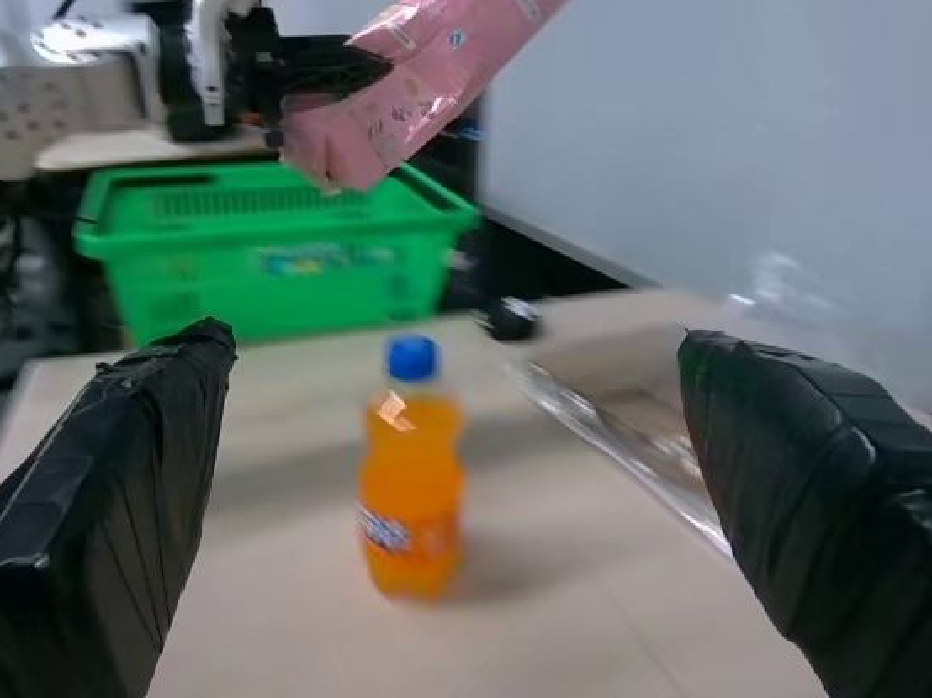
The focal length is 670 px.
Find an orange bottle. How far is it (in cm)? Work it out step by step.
Pixel: (411, 470)
Endpoints: (362, 464), (461, 470)
Size in pixels = √((461 − 362)² + (470 − 464)²) = 99 px
Real size ≈ 5.4 cm
Depth = focal length × real size ÷ size in pixels = 670 × 5.4 ÷ 99 = 36.5 cm
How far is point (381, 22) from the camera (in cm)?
40.3
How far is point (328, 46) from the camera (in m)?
0.386
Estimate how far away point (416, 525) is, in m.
0.348
